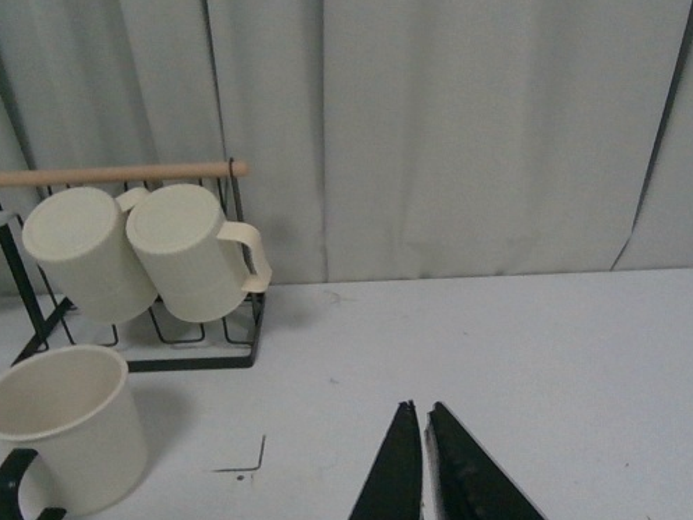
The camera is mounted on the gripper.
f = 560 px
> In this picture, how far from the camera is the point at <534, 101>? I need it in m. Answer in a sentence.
From the lens, the point at <534, 101> is about 0.530m away.
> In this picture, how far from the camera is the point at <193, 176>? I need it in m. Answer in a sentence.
From the lens, the point at <193, 176> is about 0.502m away.
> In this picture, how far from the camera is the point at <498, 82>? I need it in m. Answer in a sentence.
From the lens, the point at <498, 82> is about 0.520m away.
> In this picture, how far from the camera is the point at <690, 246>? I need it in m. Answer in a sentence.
From the lens, the point at <690, 246> is about 0.633m away.
